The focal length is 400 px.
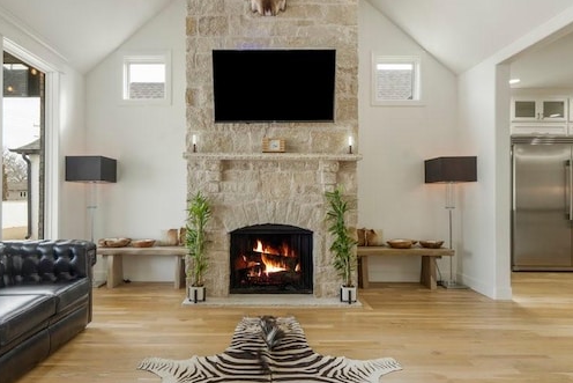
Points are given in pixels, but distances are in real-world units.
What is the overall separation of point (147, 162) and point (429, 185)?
12.8ft

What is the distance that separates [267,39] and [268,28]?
0.13 meters

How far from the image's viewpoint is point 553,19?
12.1ft

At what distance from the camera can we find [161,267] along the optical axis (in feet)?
17.6

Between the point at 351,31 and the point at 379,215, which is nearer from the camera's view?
the point at 351,31

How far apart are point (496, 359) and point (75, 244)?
349cm

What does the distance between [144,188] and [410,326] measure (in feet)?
12.2

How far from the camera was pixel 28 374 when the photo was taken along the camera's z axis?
258cm

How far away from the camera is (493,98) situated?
4673 mm

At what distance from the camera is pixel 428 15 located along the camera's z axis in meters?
4.79

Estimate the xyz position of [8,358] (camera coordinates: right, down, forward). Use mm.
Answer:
(-1686, 1009, 2344)

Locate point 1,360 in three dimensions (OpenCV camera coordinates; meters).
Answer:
(-1.69, 1.00, 2.29)

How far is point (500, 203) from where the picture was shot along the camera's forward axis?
15.2 feet

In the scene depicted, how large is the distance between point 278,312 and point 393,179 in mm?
2573

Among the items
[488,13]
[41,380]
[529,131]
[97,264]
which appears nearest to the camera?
[41,380]

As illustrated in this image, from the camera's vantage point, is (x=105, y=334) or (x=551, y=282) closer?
(x=105, y=334)

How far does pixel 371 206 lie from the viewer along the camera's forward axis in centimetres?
555

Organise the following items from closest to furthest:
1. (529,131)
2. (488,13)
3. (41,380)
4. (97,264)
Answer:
(41,380) → (488,13) → (97,264) → (529,131)

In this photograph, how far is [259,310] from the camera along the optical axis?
4.10m

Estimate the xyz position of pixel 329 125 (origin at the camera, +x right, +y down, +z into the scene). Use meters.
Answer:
(0.49, -0.76, 4.57)

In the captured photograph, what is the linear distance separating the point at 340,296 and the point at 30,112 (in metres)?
4.13

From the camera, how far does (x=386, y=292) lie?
16.3ft
